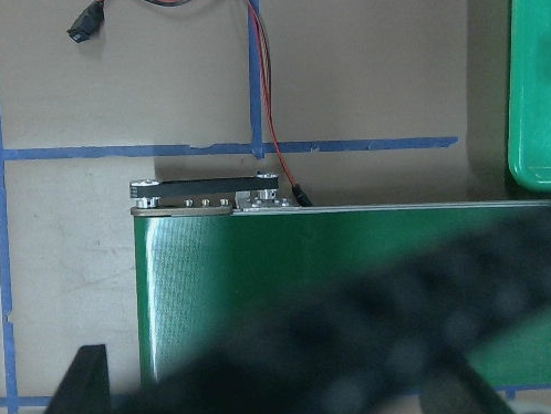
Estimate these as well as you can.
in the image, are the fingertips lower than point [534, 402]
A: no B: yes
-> A
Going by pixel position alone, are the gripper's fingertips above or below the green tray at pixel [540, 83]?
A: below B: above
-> A
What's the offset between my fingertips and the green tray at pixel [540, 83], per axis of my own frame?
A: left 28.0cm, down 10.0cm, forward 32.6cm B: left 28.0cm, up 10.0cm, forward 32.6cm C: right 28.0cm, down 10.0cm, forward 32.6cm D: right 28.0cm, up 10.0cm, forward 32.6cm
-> D
